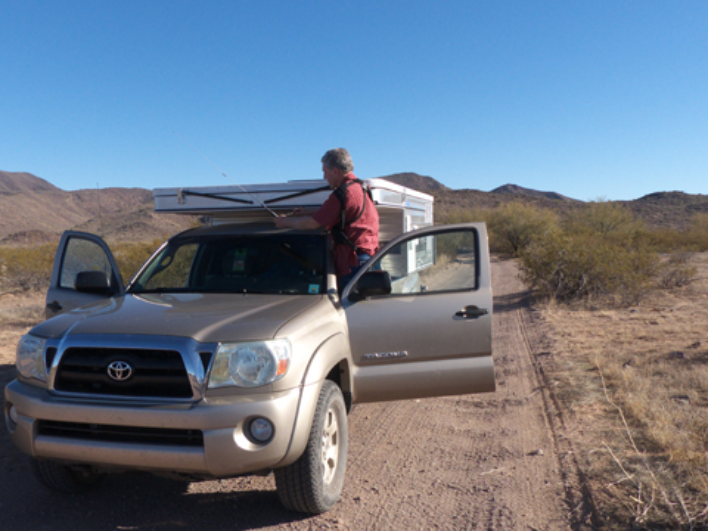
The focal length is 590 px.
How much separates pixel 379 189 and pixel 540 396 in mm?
2646

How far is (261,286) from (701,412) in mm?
3788

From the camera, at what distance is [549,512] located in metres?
3.45

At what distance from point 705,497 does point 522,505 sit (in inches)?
37.9

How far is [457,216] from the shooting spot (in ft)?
123

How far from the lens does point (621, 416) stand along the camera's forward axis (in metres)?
4.82

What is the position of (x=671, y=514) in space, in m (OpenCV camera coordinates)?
(1.68, 1.32, 3.27)

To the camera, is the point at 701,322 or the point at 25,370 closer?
the point at 25,370

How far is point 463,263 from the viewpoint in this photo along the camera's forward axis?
4.75m

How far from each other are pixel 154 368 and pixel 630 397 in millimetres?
4384

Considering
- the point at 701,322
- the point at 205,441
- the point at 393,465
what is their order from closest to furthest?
the point at 205,441, the point at 393,465, the point at 701,322

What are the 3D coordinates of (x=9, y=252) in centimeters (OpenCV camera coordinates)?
(-1259, -46, 2074)

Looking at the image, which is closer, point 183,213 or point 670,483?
point 670,483

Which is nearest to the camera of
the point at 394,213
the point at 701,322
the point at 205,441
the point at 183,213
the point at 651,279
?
the point at 205,441

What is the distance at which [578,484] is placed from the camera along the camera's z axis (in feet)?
12.5

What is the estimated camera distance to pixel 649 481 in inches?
149

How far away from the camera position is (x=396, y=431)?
16.2ft

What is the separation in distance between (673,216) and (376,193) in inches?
2547

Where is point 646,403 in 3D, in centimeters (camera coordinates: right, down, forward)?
(251, 119, 529)

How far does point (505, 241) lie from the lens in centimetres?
3166

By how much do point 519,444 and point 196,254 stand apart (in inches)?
118

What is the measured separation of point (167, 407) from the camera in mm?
2801

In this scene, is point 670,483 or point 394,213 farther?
point 394,213
